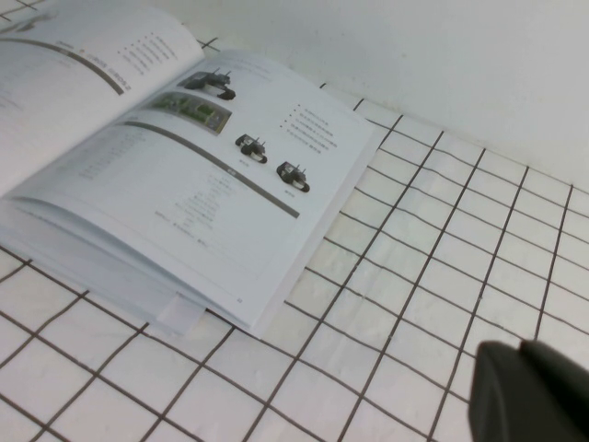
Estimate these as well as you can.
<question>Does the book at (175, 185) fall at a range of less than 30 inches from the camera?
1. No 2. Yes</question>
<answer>2</answer>
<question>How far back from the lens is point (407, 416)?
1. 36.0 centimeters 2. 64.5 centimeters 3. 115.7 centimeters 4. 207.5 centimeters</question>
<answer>1</answer>
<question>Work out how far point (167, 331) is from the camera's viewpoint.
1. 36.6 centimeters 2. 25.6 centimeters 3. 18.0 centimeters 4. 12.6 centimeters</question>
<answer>1</answer>
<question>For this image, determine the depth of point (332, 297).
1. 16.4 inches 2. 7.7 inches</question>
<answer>1</answer>
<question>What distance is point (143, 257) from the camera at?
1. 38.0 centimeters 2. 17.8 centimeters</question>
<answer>1</answer>
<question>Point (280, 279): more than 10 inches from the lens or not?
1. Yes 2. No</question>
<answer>1</answer>
